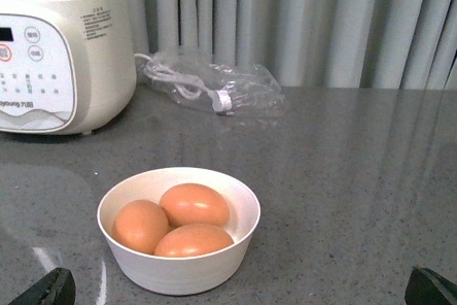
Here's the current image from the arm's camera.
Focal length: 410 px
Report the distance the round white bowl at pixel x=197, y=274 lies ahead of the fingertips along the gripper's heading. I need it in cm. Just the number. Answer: 13.0
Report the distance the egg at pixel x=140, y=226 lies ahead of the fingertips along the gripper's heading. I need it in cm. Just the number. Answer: 16.5
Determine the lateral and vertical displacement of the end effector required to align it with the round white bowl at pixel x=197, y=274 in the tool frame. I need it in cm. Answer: left: 1.0, then down: 11.5
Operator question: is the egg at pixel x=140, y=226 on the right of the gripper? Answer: No
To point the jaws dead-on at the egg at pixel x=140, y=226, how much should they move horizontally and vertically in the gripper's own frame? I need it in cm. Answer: left: 5.1, then down: 10.1
